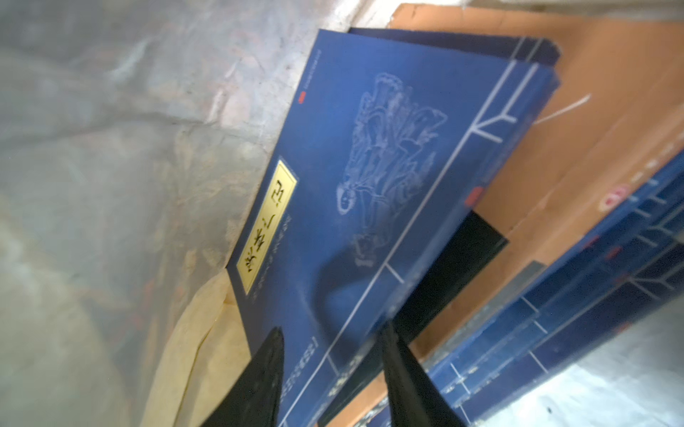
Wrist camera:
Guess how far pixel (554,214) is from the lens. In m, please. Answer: ~0.071 metres
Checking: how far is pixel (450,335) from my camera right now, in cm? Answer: ~8.8 centimetres
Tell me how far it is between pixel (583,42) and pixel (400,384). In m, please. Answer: ~0.111 metres
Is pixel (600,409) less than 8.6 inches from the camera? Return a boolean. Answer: true
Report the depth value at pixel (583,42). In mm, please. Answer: ~71 millimetres
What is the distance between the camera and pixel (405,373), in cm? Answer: ~7.3 centimetres
